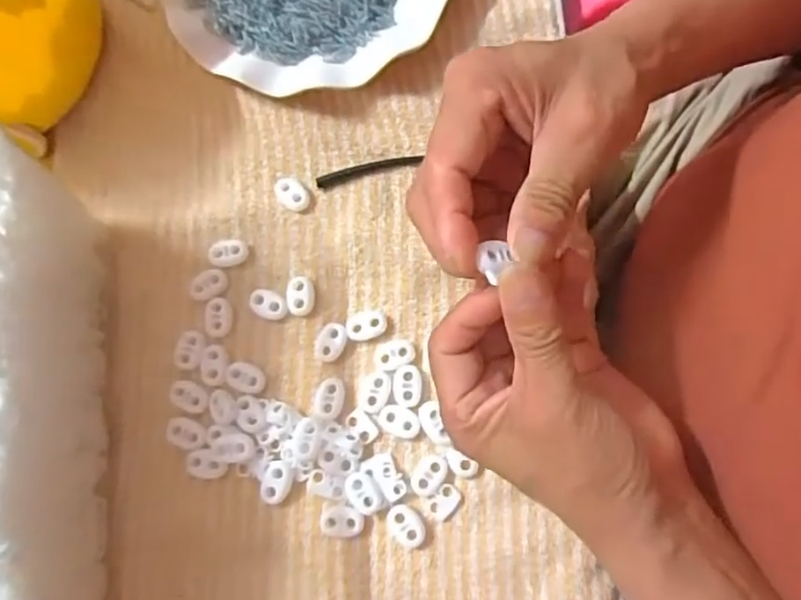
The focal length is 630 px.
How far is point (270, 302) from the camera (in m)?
0.356
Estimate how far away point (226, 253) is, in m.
0.364
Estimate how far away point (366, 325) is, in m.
0.350
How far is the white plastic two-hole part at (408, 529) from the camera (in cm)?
32.7
